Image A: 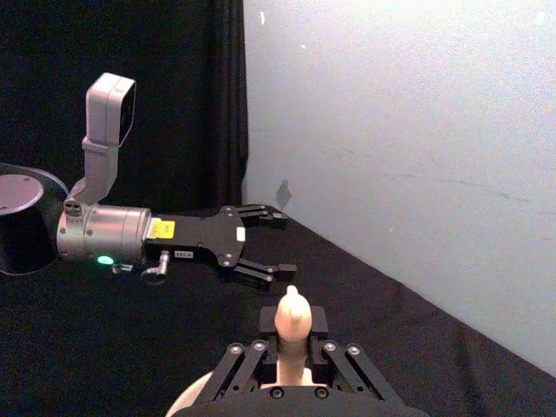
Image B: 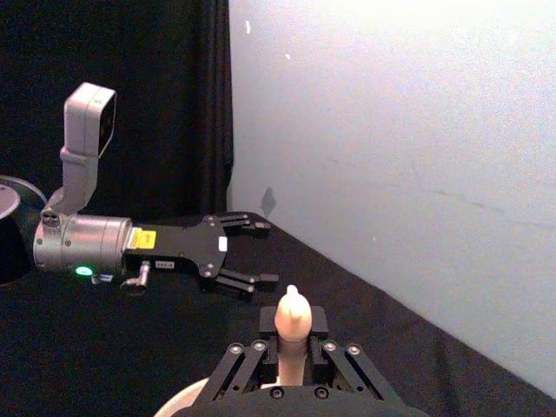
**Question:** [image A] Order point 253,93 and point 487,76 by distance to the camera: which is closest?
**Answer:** Point 487,76 is closest.

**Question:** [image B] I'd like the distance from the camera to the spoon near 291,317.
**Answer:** 0.139 m.

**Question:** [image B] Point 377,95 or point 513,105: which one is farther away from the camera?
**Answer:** The farther one is point 377,95.

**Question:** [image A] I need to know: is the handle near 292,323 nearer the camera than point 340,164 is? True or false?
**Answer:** True

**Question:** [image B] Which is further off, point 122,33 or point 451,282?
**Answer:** Point 122,33 lies farther out.

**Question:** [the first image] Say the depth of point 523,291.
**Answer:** I'd estimate 0.384 m.

